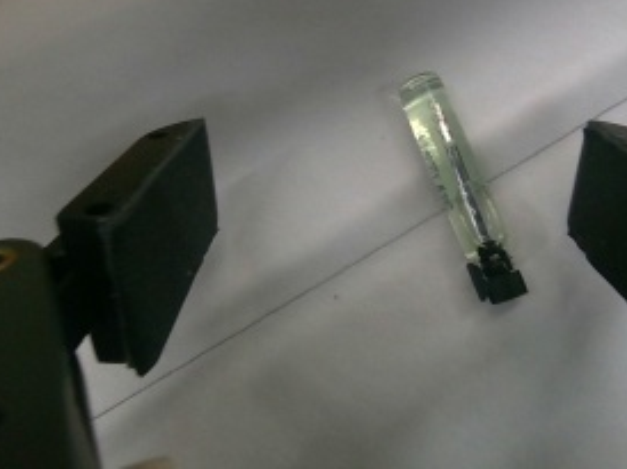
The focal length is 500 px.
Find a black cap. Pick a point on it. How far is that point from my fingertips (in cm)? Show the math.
Where the fingertips would meet: pixel (383, 173), depth ≈ 10.8 cm
Black cap: pixel (497, 277), depth ≈ 10.1 cm
Ahead = object depth − fingertip depth = 10.1 − 10.8 = -0.7 cm
Right of the fingertips ≈ 2.3 cm
Down from the fingertips ≈ 2.2 cm
Straight-line distance = √(ahead² + right² + down²) = √((-0.7)² + 2.3² + 2.2²) = 3.3 cm
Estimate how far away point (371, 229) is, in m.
0.110
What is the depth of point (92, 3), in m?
0.124
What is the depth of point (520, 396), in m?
0.102
